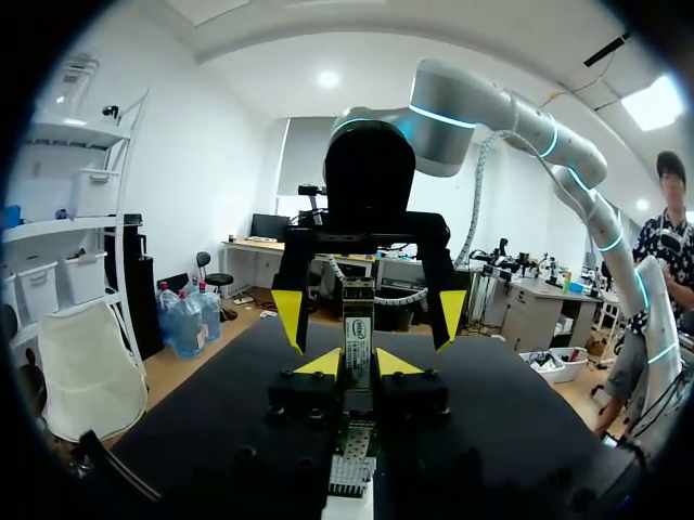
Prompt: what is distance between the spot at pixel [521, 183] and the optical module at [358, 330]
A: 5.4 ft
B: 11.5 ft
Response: B

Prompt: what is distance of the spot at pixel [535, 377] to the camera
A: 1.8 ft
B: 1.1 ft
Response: B

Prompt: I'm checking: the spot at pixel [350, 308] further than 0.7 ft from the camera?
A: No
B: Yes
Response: A

